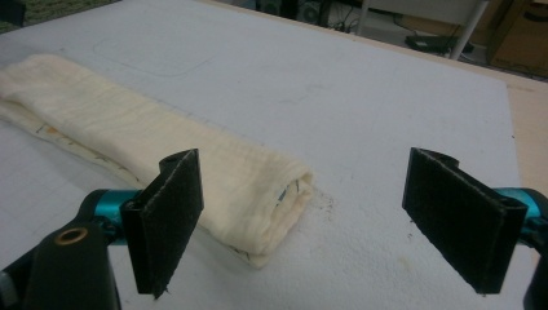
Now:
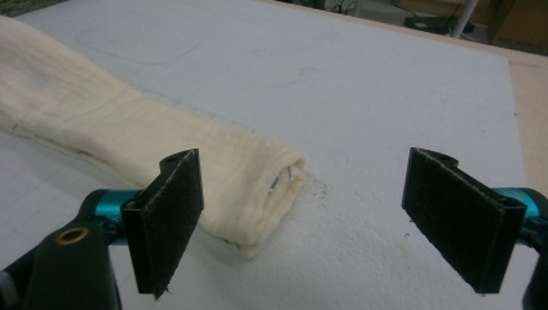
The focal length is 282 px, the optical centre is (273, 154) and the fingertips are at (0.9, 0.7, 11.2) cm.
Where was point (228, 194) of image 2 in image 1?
[238, 204]
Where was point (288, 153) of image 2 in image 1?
[297, 167]
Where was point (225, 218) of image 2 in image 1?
[234, 227]
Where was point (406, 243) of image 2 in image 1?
[408, 257]
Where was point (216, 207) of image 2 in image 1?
[225, 215]
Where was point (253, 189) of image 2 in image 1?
[262, 200]
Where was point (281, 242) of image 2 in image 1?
[289, 252]
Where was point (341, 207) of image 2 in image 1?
[347, 221]
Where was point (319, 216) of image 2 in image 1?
[326, 229]
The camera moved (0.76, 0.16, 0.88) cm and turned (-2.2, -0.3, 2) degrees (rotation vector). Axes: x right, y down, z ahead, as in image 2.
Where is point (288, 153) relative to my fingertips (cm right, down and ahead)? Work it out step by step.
Match in image 1: (297, 167)
Lens distortion: small, but the parallax is too slight for a reliable depth
Depth by eye ≈ 17.9 cm
Right of the camera = (x - centre x) · depth / focal length = (288 - 273) · 17.9 / 282 = 1.0 cm
Down from the camera = (y - centre y) · depth / focal length = (153 - 154) · 17.9 / 282 = -0.1 cm
Offset = (right, down, depth) - fingertips = (1.0, -0.1, 17.9) - (0.9, 0.7, 11.2) = (0.1, -0.8, 6.7) cm
Would closing now pinch that exact spot? no
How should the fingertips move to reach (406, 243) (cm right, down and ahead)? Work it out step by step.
Match in image 1: (408, 257)
Lens distortion: small
With the camera's turn undone = (408, 257) rotated by (2.2, 0.3, -2) degrees = (411, 240)
Shift in x = 411 - 406 = 5 px, too small to triangulate
Depth by eye ≈ 16.4 cm
Right of the camera = (x - centre x) · depth / focal length = (406 - 273) · 16.4 / 282 = 7.7 cm
Down from the camera = (y - centre y) · depth / focal length = (243 - 154) · 16.4 / 282 = 5.2 cm
Offset = (right, down, depth) - fingertips = (7.7, 5.2, 16.4) - (0.9, 0.7, 11.2) = (6.8, 4.5, 5.2) cm
Would closing now pinch that exact spot? no
